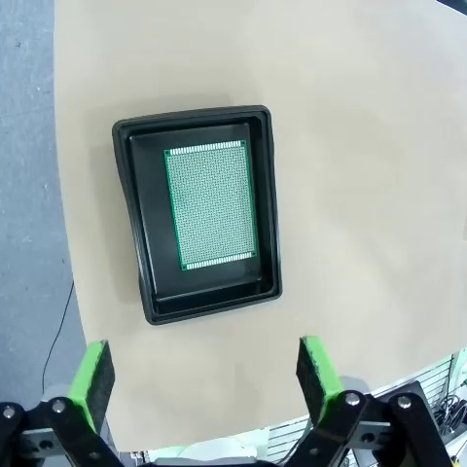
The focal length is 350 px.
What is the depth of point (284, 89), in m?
0.327
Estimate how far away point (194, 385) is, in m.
0.390
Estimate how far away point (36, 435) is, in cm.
8.7
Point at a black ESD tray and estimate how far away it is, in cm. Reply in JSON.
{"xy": [176, 294], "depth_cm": 35.1}
